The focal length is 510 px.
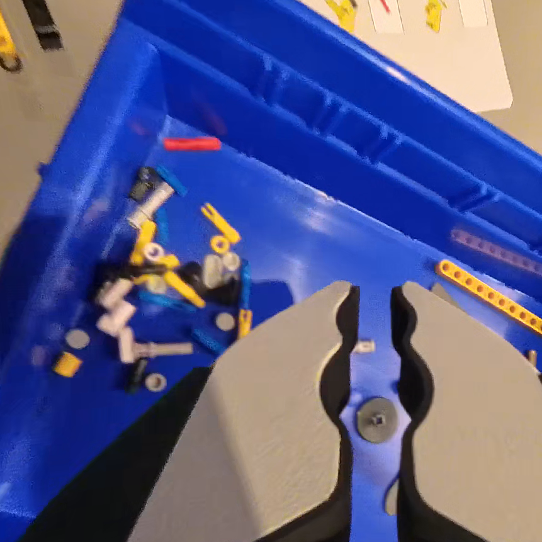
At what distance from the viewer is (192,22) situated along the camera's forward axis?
0.189 m

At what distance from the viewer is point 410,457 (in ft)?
0.239

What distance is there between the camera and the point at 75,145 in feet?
0.656

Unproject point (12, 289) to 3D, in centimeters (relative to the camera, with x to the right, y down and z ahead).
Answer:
(-8.1, 0.9, 19.2)

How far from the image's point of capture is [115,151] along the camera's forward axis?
0.689 feet

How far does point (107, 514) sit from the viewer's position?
71 millimetres

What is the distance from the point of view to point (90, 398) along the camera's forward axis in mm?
237

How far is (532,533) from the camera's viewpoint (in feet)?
0.190

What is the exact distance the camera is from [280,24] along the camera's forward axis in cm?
17.0

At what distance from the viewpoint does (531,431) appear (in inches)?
2.90
